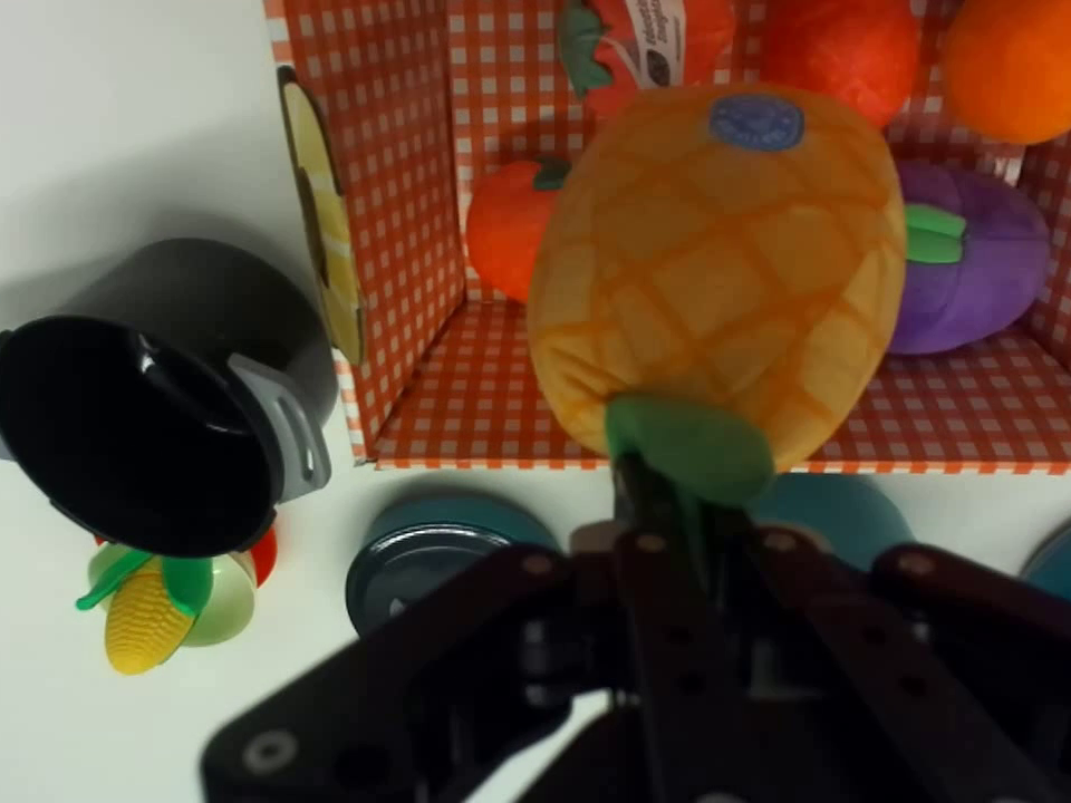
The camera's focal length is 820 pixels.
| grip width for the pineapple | 7.3 centimeters |
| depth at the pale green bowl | 40.6 centimeters |
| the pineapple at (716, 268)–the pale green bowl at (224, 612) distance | 33.8 centimeters |
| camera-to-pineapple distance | 15.1 centimeters |
